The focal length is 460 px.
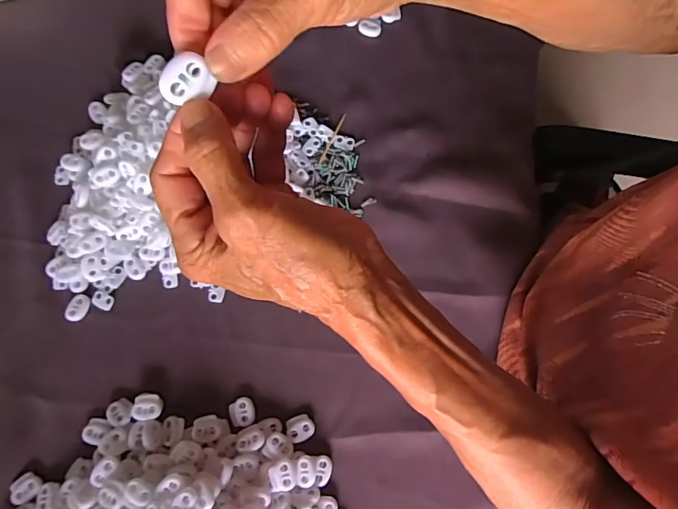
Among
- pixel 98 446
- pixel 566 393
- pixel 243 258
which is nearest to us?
pixel 243 258

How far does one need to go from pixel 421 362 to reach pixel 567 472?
107 millimetres

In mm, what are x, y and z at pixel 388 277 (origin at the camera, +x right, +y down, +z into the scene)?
(24, 11, 222)

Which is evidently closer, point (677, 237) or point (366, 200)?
point (677, 237)

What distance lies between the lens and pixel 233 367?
1.274ft

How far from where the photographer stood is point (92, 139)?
1.439 ft

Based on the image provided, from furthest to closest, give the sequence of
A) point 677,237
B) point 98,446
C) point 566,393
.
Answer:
1. point 98,446
2. point 566,393
3. point 677,237

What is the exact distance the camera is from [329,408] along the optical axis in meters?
0.375

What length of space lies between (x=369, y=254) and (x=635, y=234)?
0.190 m

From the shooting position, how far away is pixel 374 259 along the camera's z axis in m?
0.219

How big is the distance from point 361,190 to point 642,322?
0.245 m

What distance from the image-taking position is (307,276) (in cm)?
19.4

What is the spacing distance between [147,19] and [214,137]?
34.2cm

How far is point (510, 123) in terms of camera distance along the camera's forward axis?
0.424 m

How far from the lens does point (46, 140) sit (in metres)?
0.456

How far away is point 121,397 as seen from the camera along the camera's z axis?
0.390 meters

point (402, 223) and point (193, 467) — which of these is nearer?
point (193, 467)

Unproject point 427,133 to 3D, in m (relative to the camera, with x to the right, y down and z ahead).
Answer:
(0.084, -0.113, 0.430)

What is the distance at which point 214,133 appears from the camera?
19.1 centimetres

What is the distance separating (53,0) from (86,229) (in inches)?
9.82

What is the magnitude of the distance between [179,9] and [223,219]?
85 mm

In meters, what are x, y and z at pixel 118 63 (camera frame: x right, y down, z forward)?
(-0.206, -0.180, 0.460)

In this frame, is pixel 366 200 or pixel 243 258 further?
pixel 366 200
